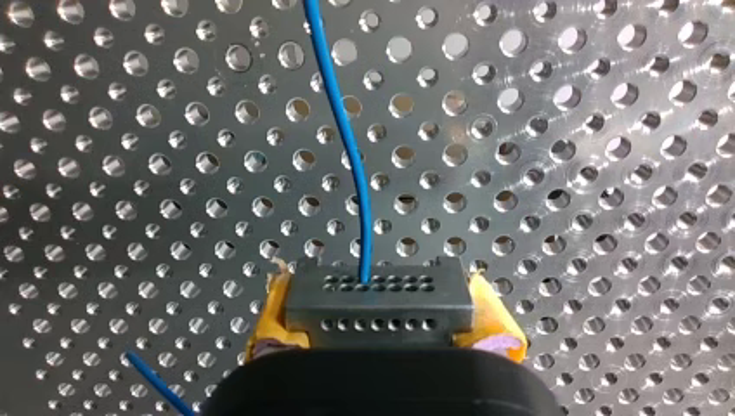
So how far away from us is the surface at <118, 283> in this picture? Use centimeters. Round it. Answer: 24 cm
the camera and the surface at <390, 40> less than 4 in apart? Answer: no
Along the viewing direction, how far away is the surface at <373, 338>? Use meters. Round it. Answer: 0.12 m
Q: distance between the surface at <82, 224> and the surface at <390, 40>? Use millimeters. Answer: 155 mm
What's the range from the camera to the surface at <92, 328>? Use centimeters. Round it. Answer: 25 cm
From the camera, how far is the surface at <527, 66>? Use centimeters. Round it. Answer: 19 cm
